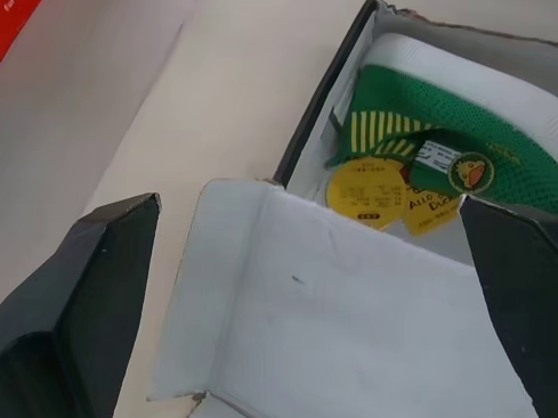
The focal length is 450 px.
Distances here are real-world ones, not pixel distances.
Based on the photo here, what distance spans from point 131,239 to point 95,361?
0.024 m

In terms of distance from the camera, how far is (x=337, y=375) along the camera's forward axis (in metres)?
0.228

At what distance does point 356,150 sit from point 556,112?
0.104m

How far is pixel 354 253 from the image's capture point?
8.19 inches

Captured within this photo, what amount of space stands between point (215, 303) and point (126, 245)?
173 mm

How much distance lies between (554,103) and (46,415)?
8.77 inches

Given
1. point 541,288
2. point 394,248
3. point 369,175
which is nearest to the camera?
point 541,288

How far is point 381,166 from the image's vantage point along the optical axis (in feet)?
0.886

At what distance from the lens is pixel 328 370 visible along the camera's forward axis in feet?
0.753

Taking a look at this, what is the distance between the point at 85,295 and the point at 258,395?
0.190 meters

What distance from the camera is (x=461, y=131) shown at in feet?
0.757

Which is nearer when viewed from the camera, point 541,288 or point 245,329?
point 541,288

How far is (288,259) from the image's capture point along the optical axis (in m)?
0.227

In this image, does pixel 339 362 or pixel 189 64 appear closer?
pixel 339 362

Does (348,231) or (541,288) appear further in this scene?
(348,231)

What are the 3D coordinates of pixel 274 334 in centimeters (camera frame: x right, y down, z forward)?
(-0.3, 6.5, 23.9)

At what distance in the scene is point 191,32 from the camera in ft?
1.106

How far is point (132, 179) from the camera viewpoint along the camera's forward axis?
0.990ft

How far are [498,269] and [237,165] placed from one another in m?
0.215

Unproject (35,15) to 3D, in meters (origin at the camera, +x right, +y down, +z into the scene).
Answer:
(-0.215, -0.172, 0.383)

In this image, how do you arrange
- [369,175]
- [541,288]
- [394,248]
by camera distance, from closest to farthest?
[541,288]
[394,248]
[369,175]

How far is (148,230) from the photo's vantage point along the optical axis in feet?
0.313

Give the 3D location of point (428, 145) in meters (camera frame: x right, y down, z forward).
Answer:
(0.084, -0.036, 0.252)
